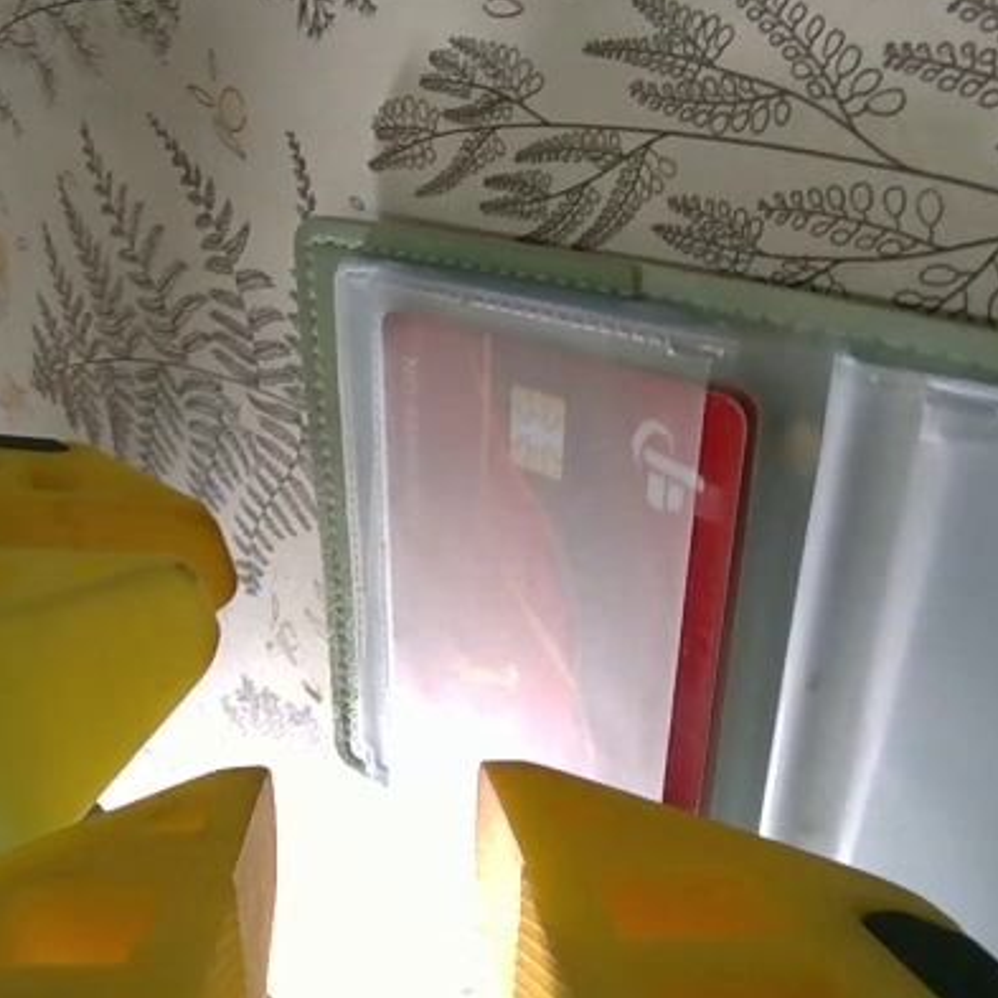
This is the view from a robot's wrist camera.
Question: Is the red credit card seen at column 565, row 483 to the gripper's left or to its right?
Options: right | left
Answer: right

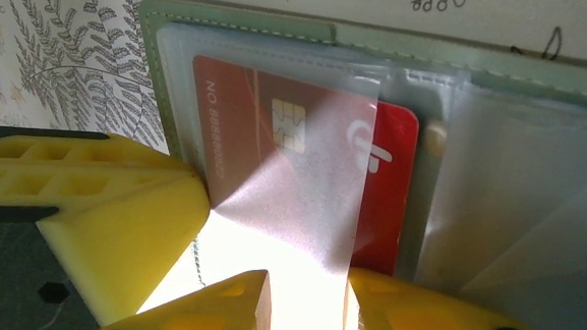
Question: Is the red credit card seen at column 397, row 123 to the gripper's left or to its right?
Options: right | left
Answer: right

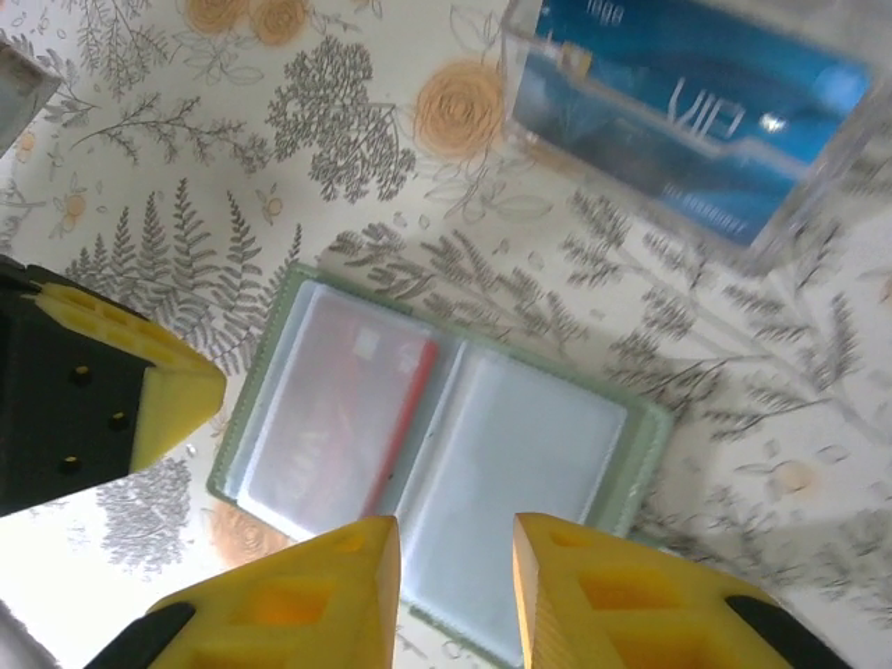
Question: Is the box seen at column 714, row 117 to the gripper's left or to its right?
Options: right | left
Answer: right

